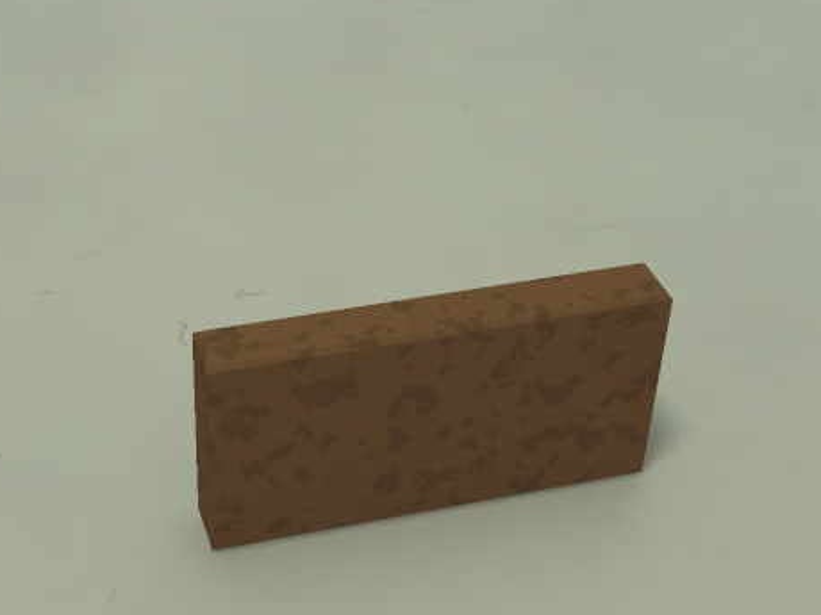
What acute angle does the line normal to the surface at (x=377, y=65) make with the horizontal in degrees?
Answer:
Approx. 90 deg
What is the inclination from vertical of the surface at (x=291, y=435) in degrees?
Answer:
Approx. 0 deg
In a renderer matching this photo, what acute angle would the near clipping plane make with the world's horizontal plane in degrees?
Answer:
Approx. 54 deg
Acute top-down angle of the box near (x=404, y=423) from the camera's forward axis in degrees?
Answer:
Approx. 69 deg
